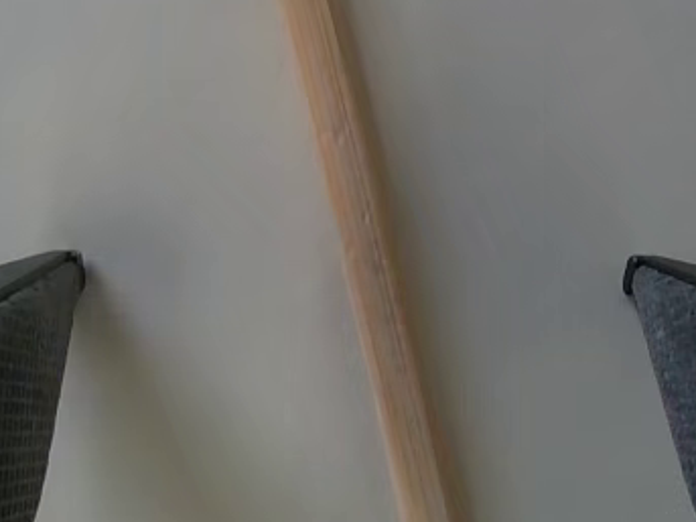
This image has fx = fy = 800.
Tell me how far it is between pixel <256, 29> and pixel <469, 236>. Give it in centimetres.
3.8 cm.

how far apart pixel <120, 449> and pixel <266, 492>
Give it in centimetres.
1.9 cm.

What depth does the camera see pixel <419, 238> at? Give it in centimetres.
10.6 cm.

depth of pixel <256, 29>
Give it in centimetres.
10.2 cm.

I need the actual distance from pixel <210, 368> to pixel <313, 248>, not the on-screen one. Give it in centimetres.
2.0 cm.

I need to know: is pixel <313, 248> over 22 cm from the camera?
No.

